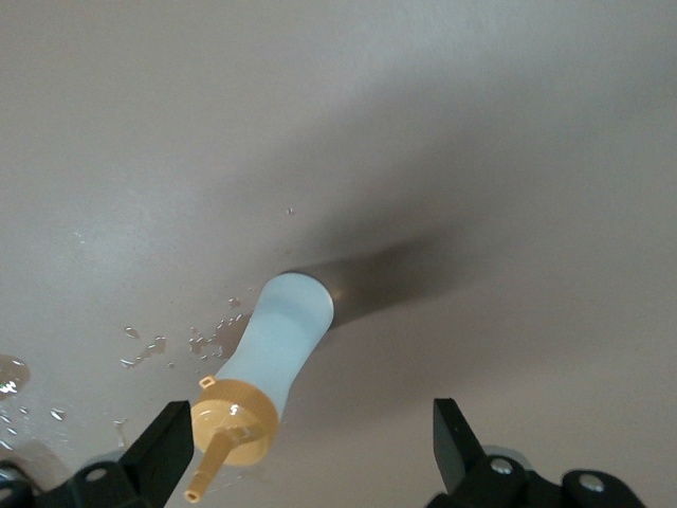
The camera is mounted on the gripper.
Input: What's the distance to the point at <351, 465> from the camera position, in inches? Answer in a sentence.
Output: The estimated depth of the point at <351, 465> from the camera is 18.1 in.
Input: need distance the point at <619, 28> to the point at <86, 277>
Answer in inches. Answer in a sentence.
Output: Taking depth into account, the point at <619, 28> and the point at <86, 277> are 19.8 in apart.
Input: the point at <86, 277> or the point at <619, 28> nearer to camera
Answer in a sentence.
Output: Of the point at <619, 28> and the point at <86, 277>, the one nearer the lens is the point at <619, 28>.
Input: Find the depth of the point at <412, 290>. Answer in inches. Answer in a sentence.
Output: The point at <412, 290> lies at roughly 14.3 in from the camera.
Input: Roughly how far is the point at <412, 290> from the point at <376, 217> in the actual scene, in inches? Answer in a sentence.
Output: distance from the point at <412, 290> to the point at <376, 217> is roughly 2.9 in
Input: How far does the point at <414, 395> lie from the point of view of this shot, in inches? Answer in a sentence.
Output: The point at <414, 395> sits 16.0 in from the camera.
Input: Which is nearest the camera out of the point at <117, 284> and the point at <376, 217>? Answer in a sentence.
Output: Of the point at <117, 284> and the point at <376, 217>, the one in front from the camera's view is the point at <376, 217>.
